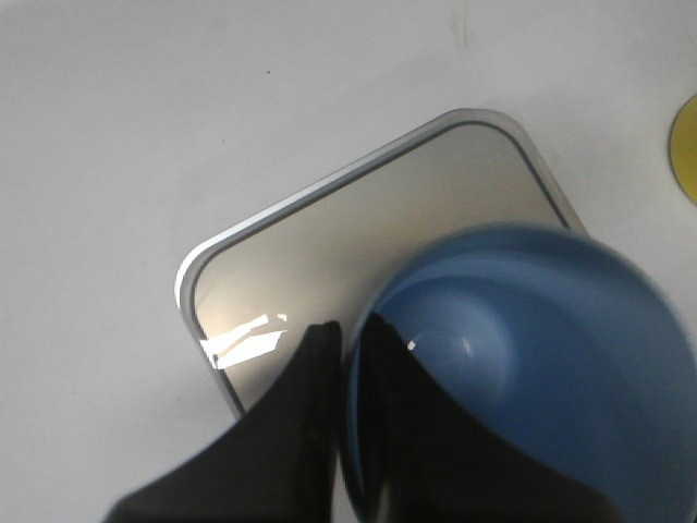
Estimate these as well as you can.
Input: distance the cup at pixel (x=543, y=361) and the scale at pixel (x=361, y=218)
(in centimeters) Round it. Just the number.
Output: 8
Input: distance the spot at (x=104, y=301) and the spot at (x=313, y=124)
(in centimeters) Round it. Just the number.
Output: 11
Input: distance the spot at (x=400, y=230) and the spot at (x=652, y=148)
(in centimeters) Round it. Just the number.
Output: 13
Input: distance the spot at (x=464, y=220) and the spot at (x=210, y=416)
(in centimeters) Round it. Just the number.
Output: 13
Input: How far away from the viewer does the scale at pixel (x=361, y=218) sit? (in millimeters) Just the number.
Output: 189
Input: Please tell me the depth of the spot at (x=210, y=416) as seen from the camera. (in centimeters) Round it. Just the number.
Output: 21
